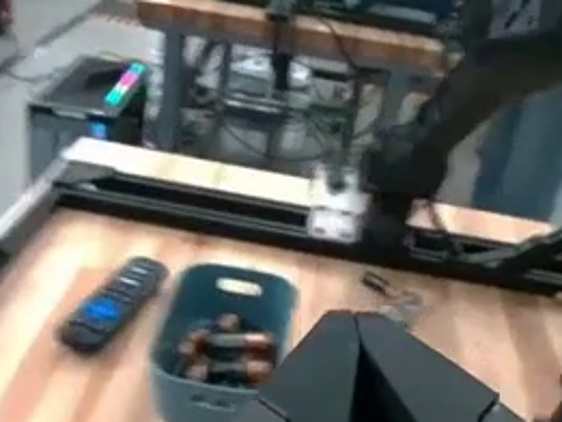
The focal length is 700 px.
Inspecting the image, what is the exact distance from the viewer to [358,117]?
3129 millimetres

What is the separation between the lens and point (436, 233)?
2.670 ft

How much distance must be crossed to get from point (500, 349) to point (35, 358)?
1.410ft

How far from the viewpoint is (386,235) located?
2.550ft

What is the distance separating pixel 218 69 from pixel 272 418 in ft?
10.240

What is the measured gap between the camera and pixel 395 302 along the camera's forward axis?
2.366 feet

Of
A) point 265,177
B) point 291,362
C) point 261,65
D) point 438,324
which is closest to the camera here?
point 291,362

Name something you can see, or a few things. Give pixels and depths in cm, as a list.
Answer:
- dark blue-black remote (115, 304): 62.2 cm
- dark teal bin (218, 349): 59.9 cm

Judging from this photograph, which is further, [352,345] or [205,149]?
[205,149]

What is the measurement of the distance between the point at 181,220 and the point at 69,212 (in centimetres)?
12.5

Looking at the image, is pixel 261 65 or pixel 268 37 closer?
pixel 268 37

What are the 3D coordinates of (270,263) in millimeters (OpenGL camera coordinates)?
(-11, -57, -750)

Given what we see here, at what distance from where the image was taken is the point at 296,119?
3.097m

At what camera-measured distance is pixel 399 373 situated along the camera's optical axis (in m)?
0.082

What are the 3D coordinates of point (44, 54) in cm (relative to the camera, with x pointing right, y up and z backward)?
(-127.5, 84.0, -380.1)

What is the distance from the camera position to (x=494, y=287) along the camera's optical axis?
773 mm

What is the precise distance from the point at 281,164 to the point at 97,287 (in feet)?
6.974

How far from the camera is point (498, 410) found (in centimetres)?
7.2
